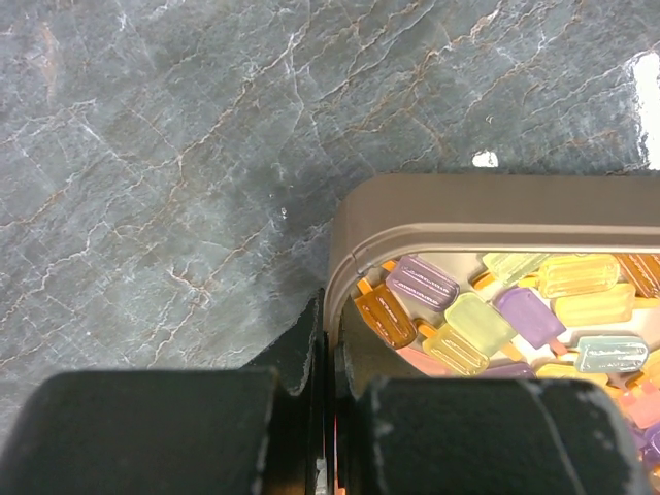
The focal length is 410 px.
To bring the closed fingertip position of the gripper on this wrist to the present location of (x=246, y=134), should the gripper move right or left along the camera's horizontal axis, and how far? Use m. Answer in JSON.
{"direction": "left", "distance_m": 0.033}

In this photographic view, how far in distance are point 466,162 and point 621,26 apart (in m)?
0.07

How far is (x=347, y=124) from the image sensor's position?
0.518 ft

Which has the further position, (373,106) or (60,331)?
(60,331)

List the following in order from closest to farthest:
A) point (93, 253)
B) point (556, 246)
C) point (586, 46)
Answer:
point (556, 246)
point (586, 46)
point (93, 253)

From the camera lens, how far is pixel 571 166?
162mm

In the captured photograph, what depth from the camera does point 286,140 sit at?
0.523ft

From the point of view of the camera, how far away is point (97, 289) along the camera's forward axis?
175 mm

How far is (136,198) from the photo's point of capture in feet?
0.54

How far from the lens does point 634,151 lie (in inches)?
6.31

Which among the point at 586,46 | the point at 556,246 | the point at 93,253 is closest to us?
the point at 556,246

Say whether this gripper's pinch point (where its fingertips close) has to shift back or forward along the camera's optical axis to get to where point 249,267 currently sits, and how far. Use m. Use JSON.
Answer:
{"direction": "forward", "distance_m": 0.023}

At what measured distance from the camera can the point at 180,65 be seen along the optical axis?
0.500ft

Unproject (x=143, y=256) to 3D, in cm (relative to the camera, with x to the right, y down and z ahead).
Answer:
(-8.2, 0.3, 17.1)

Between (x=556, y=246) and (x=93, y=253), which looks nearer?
(x=556, y=246)

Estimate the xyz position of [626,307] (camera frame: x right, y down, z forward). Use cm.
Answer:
(11.6, 2.4, 16.0)

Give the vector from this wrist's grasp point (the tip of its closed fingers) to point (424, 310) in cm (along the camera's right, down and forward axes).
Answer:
(3.7, 0.6, 1.2)

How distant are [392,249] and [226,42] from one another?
106mm

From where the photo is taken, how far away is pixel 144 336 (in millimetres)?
181

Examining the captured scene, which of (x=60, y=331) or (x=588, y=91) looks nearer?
(x=588, y=91)

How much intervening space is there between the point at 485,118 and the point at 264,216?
0.315ft

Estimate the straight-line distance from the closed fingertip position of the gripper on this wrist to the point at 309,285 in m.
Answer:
0.03

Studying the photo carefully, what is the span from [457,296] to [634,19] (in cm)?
12.2

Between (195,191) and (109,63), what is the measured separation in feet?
0.18

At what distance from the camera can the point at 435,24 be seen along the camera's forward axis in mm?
149

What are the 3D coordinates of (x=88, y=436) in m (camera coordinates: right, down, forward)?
(-0.019, 0.015, 0.031)

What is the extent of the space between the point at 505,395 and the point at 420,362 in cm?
13.8
